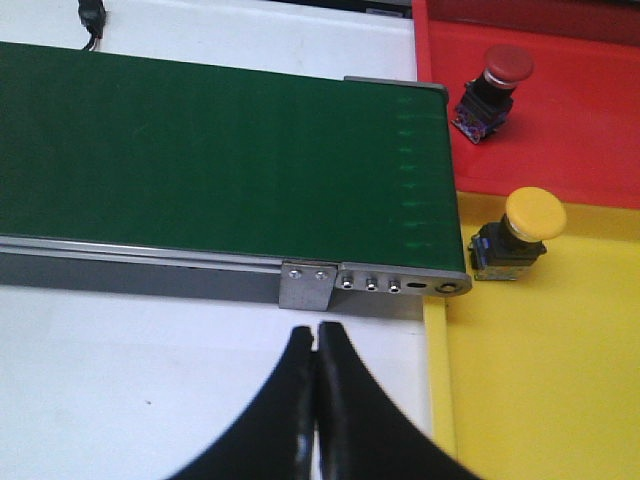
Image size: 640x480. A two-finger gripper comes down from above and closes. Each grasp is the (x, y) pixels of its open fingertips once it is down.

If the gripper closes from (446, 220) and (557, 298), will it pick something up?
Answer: No

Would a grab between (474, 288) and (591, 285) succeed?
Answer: No

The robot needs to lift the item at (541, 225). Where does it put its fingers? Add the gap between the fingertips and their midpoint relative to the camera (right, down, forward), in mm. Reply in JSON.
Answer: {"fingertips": [[479, 207], [556, 264]], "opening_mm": 61, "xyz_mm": [135, 5, 333]}

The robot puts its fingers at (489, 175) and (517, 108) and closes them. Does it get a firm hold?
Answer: No

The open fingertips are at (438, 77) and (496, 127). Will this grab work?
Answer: No

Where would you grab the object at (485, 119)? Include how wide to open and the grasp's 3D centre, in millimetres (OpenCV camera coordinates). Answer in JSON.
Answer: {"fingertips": [[461, 73], [530, 103]], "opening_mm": 59, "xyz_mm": [145, -113, 400]}

